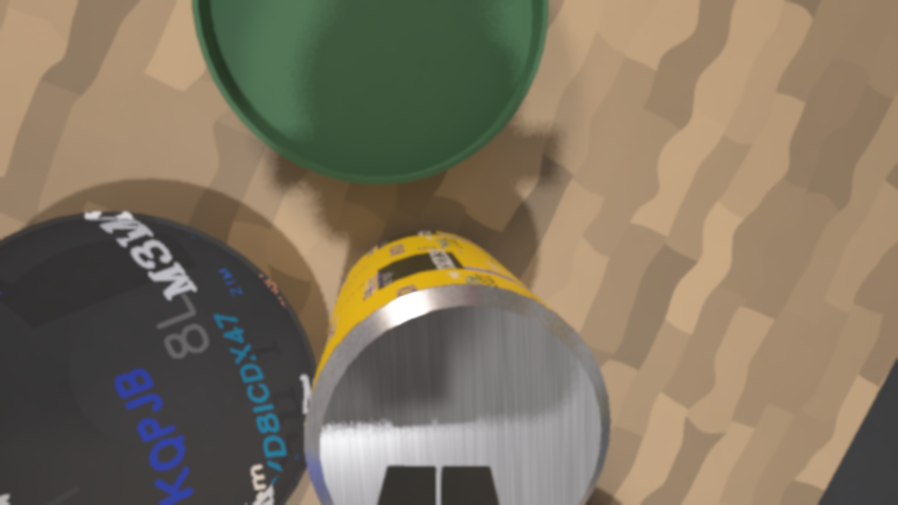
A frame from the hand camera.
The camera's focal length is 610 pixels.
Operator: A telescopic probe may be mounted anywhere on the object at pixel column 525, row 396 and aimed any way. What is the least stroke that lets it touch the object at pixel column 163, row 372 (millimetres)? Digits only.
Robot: 4
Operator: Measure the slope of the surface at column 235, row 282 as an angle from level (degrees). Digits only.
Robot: 41
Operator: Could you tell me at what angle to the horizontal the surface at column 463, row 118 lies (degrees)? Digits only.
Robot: 0
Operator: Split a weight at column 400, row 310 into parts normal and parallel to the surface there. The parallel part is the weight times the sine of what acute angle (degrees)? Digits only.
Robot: 45
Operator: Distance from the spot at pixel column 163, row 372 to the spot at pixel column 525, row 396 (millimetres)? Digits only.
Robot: 160
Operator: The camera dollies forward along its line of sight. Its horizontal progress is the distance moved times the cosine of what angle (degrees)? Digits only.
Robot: 79
